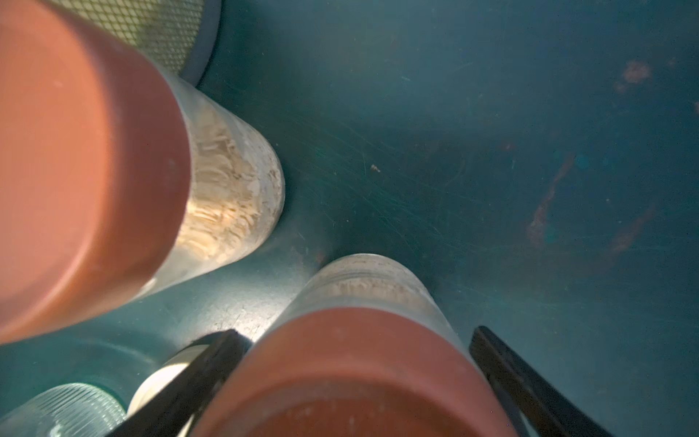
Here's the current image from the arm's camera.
What distance is the lid at x=95, y=149 from the robot's fingertips? Give it in cm.
=> 9 cm
